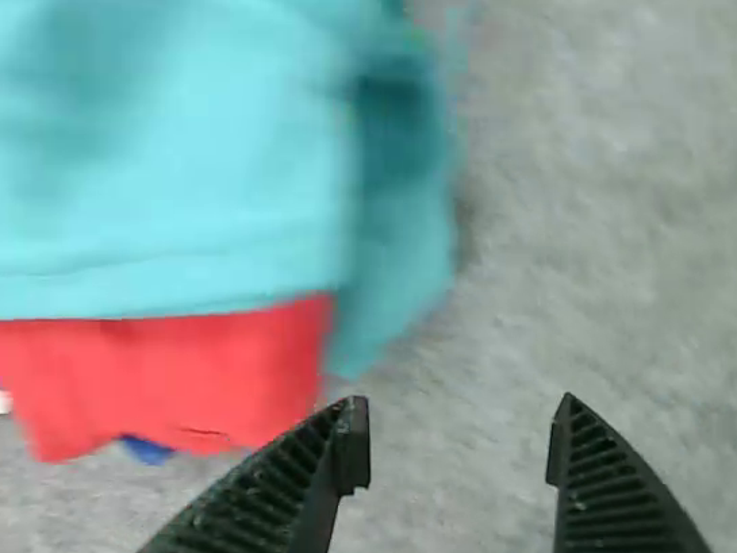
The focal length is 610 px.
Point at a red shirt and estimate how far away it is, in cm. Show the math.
Pixel: (160, 371)
Edges: (9, 395), (316, 369)
Size in pixels = √((316 − 9)² + (395 − 369)²) = 308 px
True size ≈ 8.3 cm
Depth = focal length × true size ÷ size in pixels = 610 × 8.3 ÷ 308 = 16.4 cm
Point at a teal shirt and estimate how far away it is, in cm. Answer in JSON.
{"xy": [173, 135], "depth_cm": 12.5}
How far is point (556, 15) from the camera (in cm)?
22.4
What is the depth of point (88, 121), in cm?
12.6
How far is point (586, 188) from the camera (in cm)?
23.7
